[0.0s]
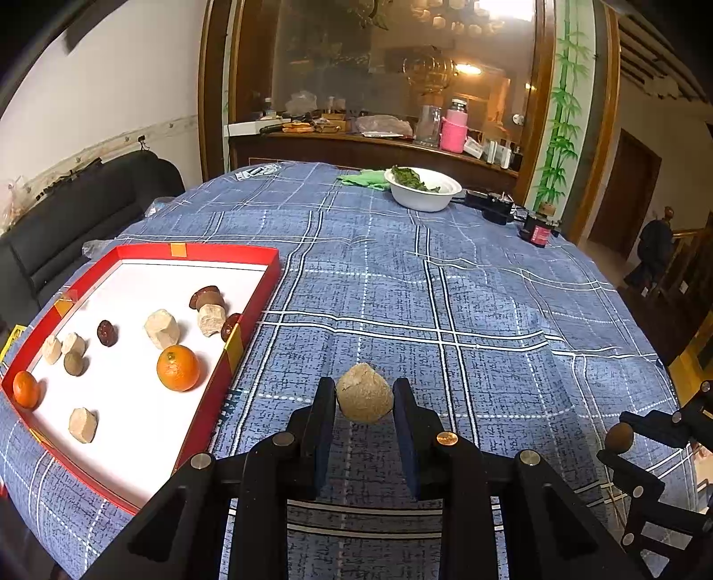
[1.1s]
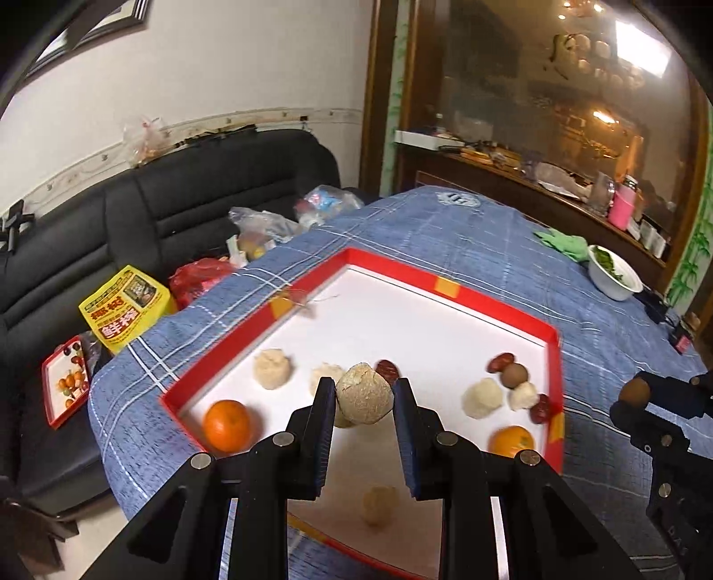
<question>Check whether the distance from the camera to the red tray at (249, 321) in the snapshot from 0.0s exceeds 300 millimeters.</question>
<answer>no</answer>
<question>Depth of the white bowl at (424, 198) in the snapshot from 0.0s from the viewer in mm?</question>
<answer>The depth is 437 millimeters.</answer>
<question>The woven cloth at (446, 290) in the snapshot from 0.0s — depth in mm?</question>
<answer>The woven cloth at (446, 290) in the snapshot from 0.0s sits about 283 millimeters away.</answer>
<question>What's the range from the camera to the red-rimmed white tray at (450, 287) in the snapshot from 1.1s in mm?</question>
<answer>I'd estimate 284 millimeters.</answer>
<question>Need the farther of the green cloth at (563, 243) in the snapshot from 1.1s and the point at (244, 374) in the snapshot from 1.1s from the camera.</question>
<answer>The green cloth at (563, 243) in the snapshot from 1.1s is the more distant one.</answer>
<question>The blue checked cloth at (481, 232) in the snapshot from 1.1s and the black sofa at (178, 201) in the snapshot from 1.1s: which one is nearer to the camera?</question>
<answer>The blue checked cloth is closer.</answer>
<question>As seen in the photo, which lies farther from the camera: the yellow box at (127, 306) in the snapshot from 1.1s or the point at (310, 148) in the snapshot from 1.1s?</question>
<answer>It's the point at (310, 148) in the snapshot from 1.1s.</answer>
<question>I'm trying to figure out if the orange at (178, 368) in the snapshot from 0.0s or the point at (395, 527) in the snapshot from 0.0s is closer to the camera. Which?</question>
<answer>The point at (395, 527) in the snapshot from 0.0s, it seems.</answer>
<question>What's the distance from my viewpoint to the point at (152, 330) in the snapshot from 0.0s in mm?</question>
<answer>166 millimeters.</answer>
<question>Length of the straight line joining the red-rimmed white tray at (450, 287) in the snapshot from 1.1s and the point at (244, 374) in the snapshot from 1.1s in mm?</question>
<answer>About 222 millimeters apart.</answer>
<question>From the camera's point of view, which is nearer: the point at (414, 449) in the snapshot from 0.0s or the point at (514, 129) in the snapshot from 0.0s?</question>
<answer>The point at (414, 449) in the snapshot from 0.0s is the nearer one.</answer>
